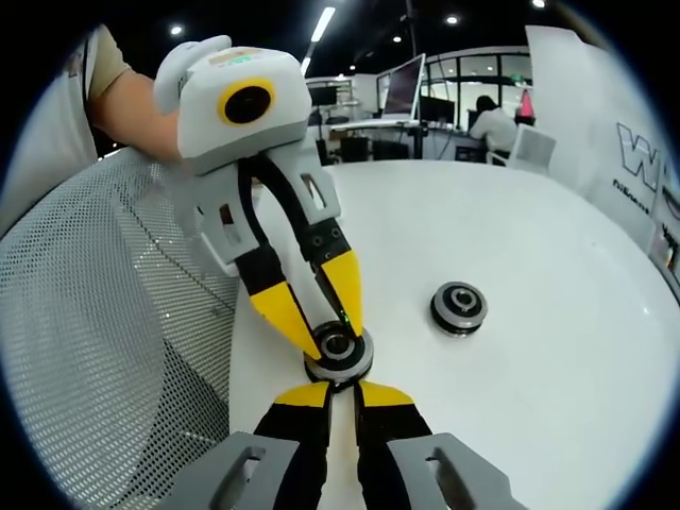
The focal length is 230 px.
Calculate the distance from point (400, 90) to point (259, 295). In centimeters, please. Round it. Return JSON. Answer: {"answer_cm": 83}
Is point (439, 300) out past 40cm from the camera? Return JSON. Answer: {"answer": false}
Compared with point (507, 235), is point (330, 459) farther from the camera? Return JSON. Answer: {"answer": false}
Figure out whether point (400, 90) or point (483, 362) is nearer the camera. Return JSON. Answer: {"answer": "point (483, 362)"}
Please estimate how far point (507, 235) lies from point (524, 272). In centimeters, please. Round it. Return JSON. Answer: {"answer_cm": 8}
